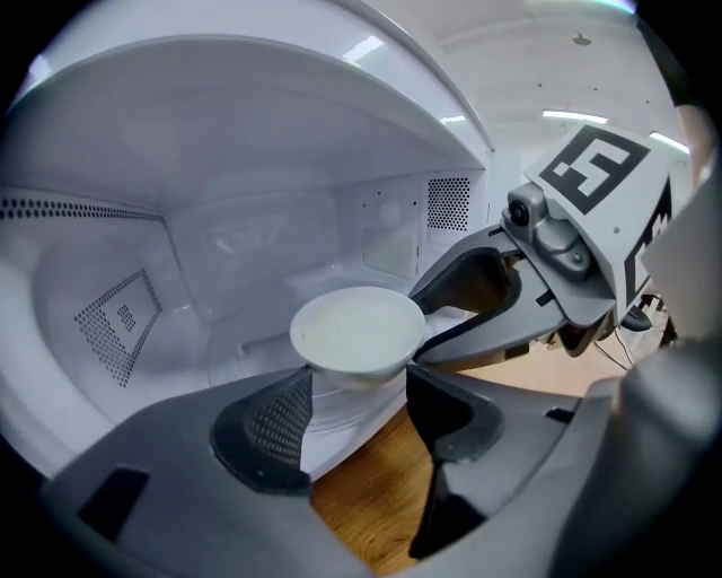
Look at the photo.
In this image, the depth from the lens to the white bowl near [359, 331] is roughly 4.4 inches.
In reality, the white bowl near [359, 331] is 3.3 inches wide.
